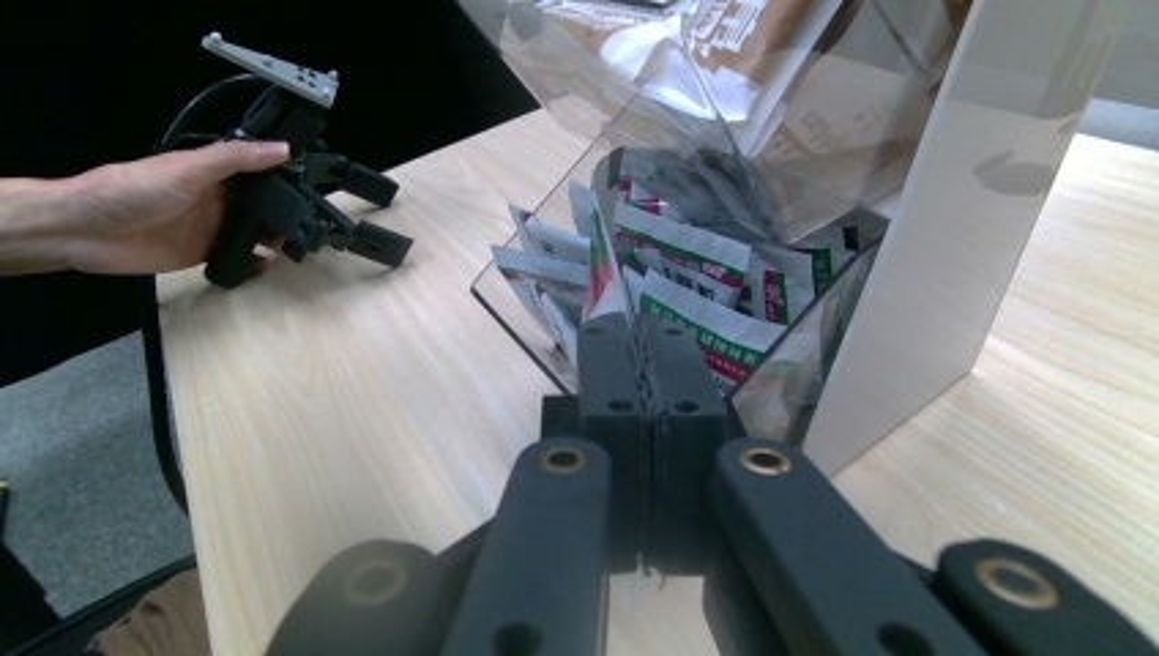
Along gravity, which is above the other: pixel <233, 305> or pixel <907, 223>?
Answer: Pixel <907, 223>.
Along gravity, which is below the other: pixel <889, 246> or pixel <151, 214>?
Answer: Pixel <151, 214>.
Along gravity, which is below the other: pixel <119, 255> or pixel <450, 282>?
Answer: Pixel <450, 282>.
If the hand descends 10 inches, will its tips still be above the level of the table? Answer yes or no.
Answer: No.
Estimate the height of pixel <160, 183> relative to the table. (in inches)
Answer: Approximately 3.9 inches.
